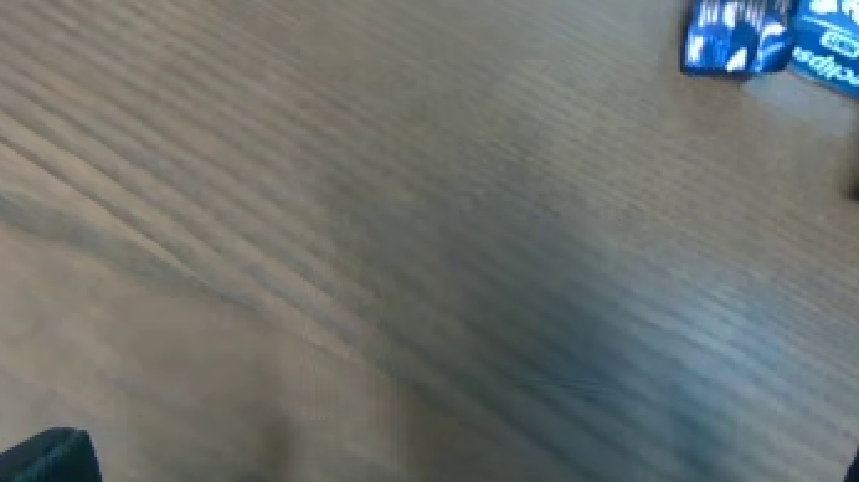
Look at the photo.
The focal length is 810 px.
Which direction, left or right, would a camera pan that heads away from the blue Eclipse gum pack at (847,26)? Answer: left
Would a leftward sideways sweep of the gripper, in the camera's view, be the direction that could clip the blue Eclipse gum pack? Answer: no
